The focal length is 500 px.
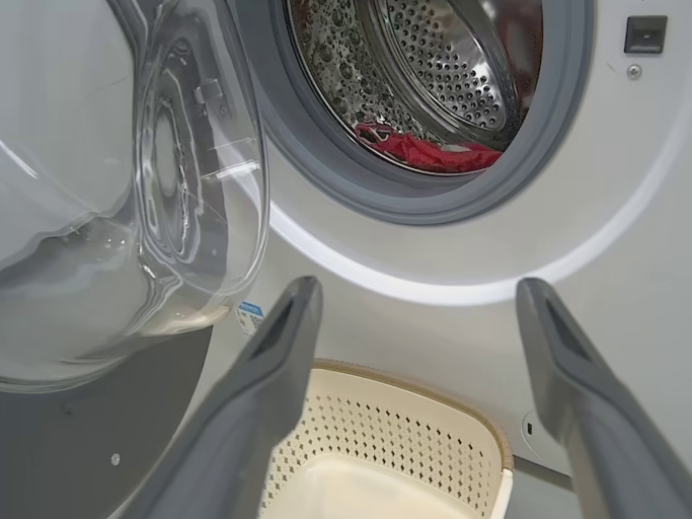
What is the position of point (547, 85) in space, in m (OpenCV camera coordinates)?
(0.127, -0.110, 0.300)

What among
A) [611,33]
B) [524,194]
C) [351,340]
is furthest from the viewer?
[351,340]

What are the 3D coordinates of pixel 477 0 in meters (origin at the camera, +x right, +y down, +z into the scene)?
(0.172, -0.341, 0.628)

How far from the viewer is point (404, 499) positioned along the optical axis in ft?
1.725

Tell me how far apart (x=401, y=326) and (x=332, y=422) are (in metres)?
0.148

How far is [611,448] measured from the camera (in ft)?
0.213

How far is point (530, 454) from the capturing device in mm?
499

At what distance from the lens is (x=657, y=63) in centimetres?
26.0

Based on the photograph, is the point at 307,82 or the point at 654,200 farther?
the point at 307,82

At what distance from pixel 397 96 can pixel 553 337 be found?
71.0 cm

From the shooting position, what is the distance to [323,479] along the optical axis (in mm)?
565

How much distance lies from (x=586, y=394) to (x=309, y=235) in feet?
1.513

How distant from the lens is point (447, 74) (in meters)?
0.711

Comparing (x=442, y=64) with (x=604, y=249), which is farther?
(x=442, y=64)

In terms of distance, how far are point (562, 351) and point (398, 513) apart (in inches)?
19.77

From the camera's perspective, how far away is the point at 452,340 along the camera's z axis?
0.464 m

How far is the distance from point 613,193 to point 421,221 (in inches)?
6.26

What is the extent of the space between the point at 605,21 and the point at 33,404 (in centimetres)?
35.6

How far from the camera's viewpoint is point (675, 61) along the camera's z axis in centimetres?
25.3

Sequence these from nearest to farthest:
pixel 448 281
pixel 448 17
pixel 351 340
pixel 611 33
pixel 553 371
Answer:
pixel 553 371 → pixel 611 33 → pixel 448 281 → pixel 351 340 → pixel 448 17

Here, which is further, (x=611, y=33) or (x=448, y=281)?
(x=448, y=281)

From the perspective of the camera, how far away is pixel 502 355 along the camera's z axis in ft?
1.435

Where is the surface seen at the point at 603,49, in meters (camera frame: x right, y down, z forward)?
(0.150, -0.124, 0.274)
